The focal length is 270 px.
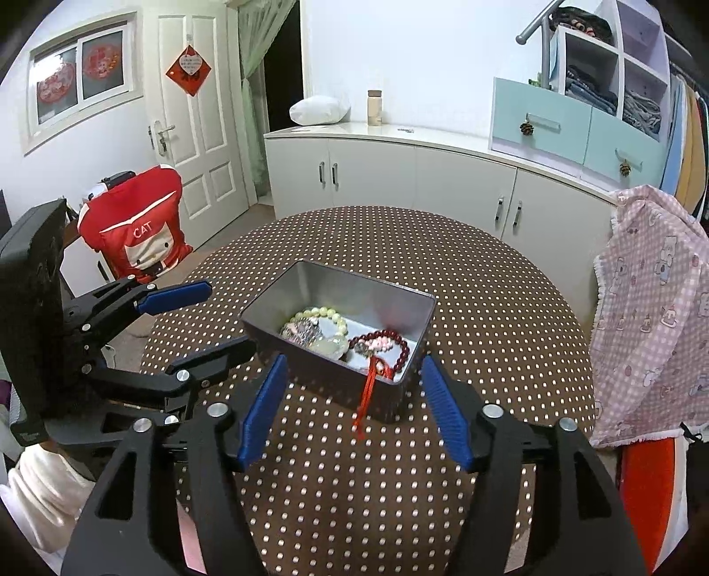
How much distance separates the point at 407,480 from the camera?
165 millimetres

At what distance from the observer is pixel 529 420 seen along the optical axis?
0.613 ft

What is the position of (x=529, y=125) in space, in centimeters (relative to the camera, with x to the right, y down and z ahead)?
(59.1, -55.1, 65.9)

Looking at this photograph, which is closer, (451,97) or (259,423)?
(259,423)

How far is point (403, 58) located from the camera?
3.277 feet

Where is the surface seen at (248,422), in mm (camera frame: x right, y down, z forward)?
(-31, 40, 70)

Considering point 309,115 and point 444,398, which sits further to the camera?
point 309,115

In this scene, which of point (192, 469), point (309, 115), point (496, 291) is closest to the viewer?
point (192, 469)

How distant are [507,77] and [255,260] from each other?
4.344 feet

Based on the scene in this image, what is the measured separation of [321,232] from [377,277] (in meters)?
0.148

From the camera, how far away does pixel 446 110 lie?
1.089 meters

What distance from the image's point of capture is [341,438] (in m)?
0.195

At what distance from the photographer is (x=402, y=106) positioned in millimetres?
1182

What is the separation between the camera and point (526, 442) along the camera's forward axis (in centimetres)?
6.0

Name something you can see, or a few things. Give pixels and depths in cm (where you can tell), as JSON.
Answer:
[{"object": "dark red bead bracelet", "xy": [391, 344]}, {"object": "pale green bead bracelet", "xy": [331, 316]}, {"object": "open metal tin", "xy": [400, 305], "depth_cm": 24.4}, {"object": "round worktop", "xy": [488, 284], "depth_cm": 33.4}]

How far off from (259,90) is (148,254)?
77.81 inches

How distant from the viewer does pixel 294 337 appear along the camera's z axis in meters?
0.267

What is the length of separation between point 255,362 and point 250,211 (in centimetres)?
230.1
